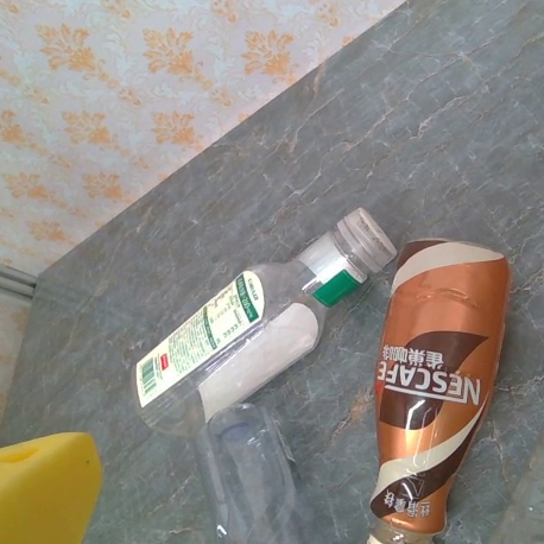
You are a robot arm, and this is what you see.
**Question:** Would a 20 cm slot accommodate the white-green bottle at [264, 321] widthwise?
**Answer:** yes

**Question:** how long the white-green bottle at [264, 321] in real life
Use centimeters. Just the number.
**Answer:** 20.1

**Question:** As seen in the photo, which lies farther from the camera: the orange-brown bottle at [446, 315] or the white-green bottle at [264, 321]?
**Answer:** white-green bottle

